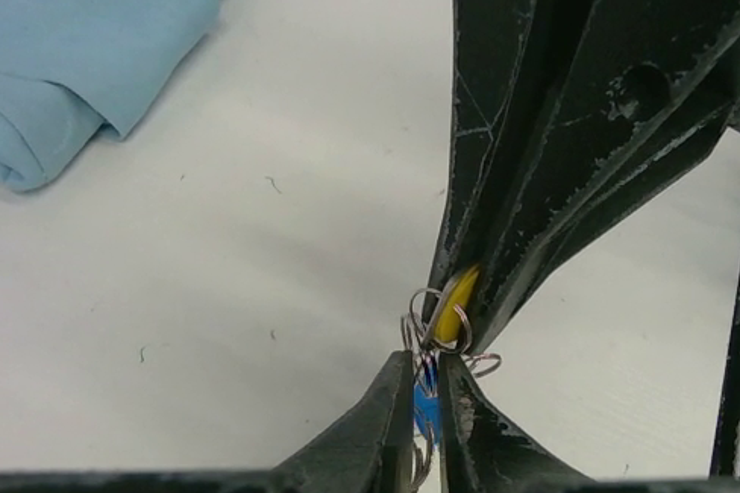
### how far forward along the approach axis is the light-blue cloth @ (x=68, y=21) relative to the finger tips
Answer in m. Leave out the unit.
0.300

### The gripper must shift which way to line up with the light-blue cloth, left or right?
left

